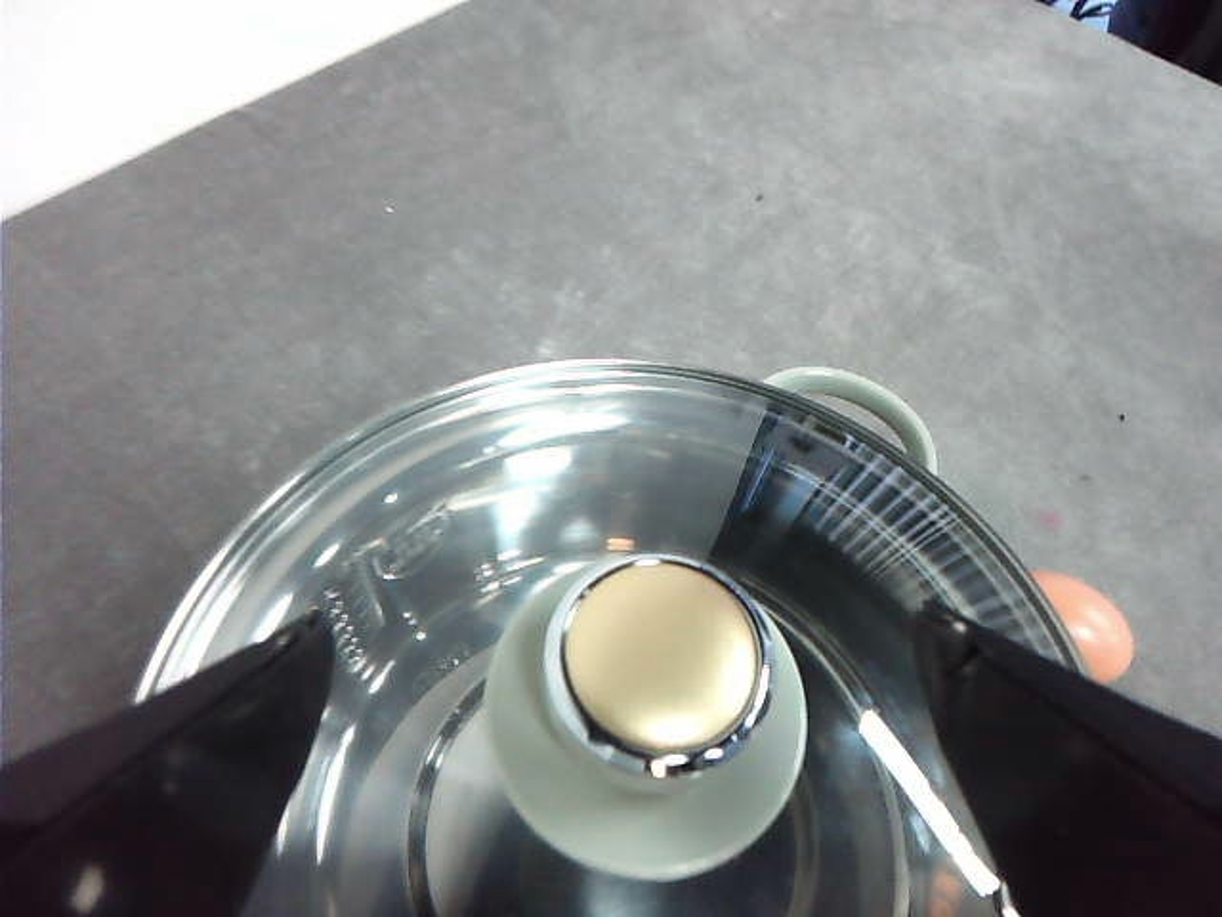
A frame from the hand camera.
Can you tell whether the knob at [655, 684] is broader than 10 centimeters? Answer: no
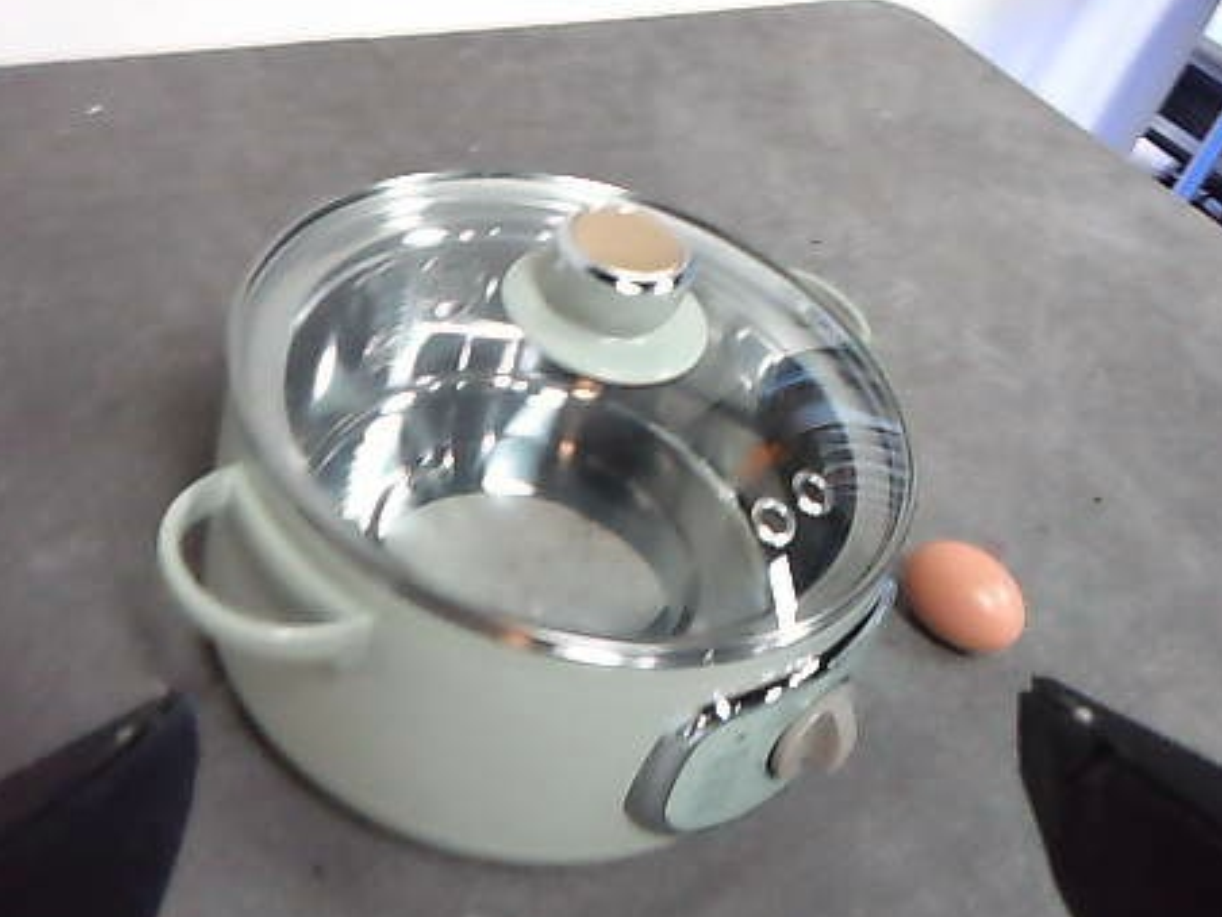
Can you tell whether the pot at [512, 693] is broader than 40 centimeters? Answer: no
